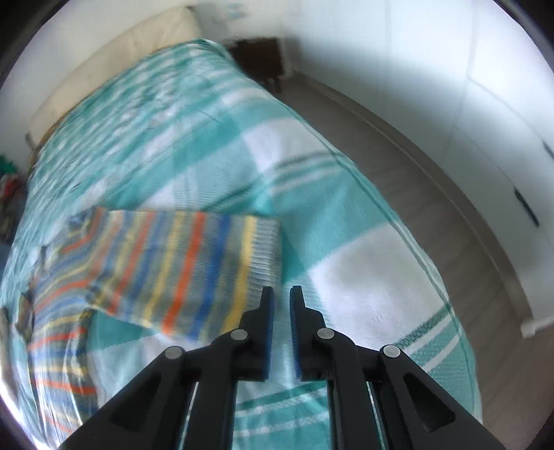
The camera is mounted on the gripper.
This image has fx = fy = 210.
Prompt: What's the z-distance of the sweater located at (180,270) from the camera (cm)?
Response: 17.6 cm

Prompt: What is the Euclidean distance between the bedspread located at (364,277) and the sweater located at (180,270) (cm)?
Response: 15.2 cm

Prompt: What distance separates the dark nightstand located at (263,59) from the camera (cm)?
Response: 102.9 cm

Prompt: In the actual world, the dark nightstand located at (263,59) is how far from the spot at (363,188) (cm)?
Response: 142.5 cm

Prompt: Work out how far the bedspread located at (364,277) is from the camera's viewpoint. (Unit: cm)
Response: 13.3 cm

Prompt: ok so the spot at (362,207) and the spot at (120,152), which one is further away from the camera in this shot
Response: the spot at (120,152)

